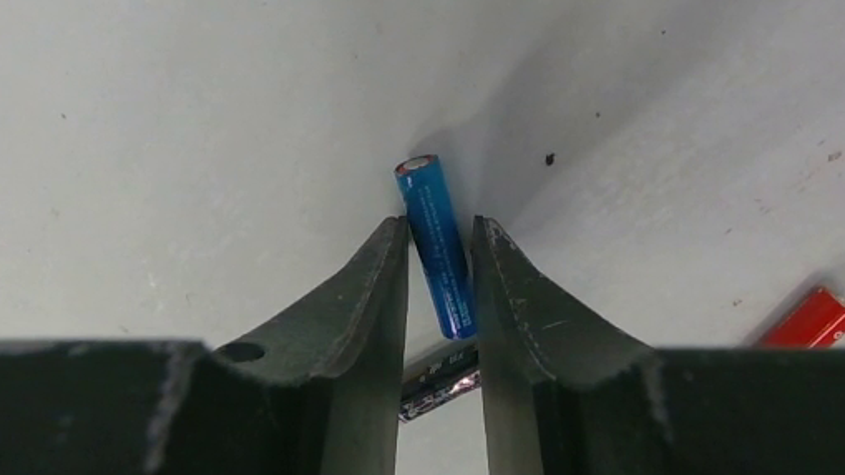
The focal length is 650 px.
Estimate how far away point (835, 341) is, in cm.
14.6
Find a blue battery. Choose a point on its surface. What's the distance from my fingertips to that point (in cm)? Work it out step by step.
Where the fingertips would meet: pixel (438, 232), depth ≈ 14.9 cm
Blue battery: pixel (420, 178), depth ≈ 14.1 cm
Ahead = object depth − fingertip depth = 14.1 − 14.9 = -0.8 cm
Right of the fingertips ≈ -0.4 cm
Down from the fingertips ≈ -1.3 cm
Distance = √(ahead² + right² + down²) = √((-0.8)² + (-0.4)² + (-1.3)²) = 1.6 cm
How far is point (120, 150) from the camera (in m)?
0.151
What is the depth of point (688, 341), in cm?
15.7
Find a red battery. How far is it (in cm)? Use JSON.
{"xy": [822, 319], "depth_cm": 14.5}
